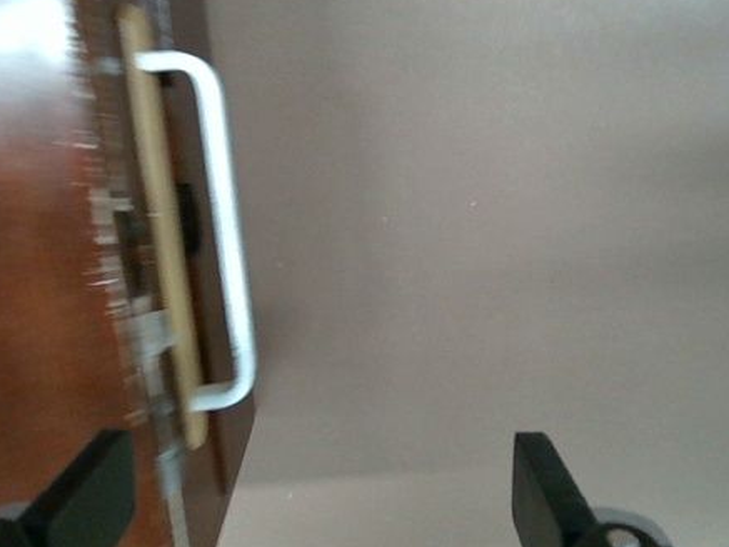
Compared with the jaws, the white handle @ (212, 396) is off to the left.
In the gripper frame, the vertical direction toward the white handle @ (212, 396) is down.
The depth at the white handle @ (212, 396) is 30.5 cm.
